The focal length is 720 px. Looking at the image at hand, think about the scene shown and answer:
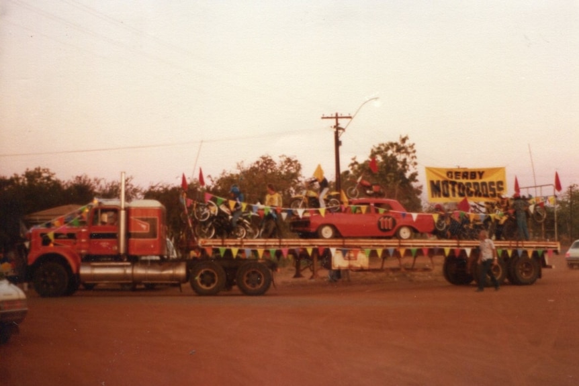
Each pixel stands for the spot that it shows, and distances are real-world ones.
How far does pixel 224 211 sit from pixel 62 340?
1097 centimetres

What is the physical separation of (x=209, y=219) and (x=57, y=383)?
13.8m

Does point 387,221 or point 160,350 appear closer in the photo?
point 160,350

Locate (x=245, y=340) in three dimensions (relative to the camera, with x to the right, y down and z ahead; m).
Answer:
(-0.71, 2.38, 11.57)

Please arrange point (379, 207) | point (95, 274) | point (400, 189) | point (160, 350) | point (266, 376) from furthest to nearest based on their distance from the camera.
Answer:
point (400, 189)
point (379, 207)
point (95, 274)
point (160, 350)
point (266, 376)

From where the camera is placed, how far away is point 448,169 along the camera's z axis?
25219mm

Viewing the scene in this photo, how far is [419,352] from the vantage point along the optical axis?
1053cm

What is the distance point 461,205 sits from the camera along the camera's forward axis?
25312mm

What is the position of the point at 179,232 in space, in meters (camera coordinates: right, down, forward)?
(-3.52, 1.27, 23.05)

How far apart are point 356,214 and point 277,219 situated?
277 cm

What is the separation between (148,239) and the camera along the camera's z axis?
20.8 meters

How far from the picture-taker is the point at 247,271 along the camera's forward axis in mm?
21469

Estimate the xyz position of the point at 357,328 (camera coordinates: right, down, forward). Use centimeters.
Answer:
(125, 250, 1323)

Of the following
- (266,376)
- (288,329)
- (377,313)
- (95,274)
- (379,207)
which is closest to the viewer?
(266,376)

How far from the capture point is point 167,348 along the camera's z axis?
35.2 ft

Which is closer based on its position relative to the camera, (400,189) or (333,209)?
(333,209)

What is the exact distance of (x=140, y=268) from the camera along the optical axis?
68.0ft

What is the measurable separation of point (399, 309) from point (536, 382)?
26.6 feet

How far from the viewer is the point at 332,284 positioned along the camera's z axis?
93.0 ft

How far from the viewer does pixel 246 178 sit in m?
41.1

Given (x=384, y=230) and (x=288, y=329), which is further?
(x=384, y=230)

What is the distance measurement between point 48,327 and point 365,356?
241 inches

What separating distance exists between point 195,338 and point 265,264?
9.93 meters
